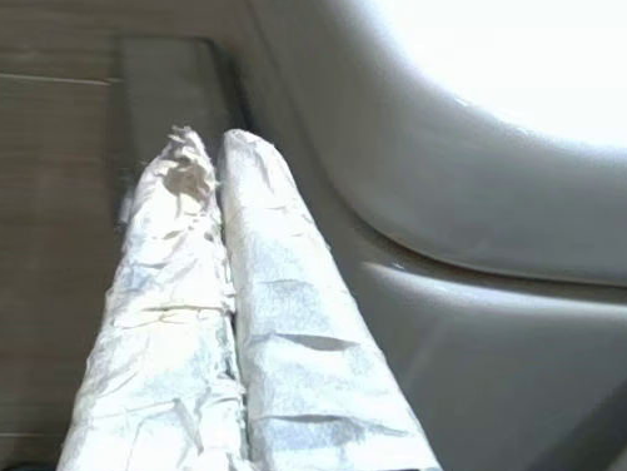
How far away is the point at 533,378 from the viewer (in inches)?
6.45

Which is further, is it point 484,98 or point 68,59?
point 68,59

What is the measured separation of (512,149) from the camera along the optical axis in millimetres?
130

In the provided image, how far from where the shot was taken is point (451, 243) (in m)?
0.139

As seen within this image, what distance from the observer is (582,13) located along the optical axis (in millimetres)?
155

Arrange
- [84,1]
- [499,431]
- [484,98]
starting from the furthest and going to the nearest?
[84,1]
[499,431]
[484,98]

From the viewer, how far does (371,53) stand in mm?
135

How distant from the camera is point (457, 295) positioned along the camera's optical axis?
146mm

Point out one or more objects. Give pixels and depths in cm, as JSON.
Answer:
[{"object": "white tank", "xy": [535, 36], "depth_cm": 14.3}]

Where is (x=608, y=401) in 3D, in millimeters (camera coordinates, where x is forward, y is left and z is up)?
(172, -55, -32)

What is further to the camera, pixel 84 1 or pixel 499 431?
pixel 84 1

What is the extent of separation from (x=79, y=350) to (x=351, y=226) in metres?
0.426

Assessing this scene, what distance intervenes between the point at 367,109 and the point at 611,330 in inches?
2.44

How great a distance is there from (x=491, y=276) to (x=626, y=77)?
0.130ft

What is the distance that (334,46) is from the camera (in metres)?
0.143

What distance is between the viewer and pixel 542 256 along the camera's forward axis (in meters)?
0.142

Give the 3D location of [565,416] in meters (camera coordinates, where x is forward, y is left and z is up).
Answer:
(0.174, -0.048, -0.035)

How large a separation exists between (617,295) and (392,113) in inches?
2.14
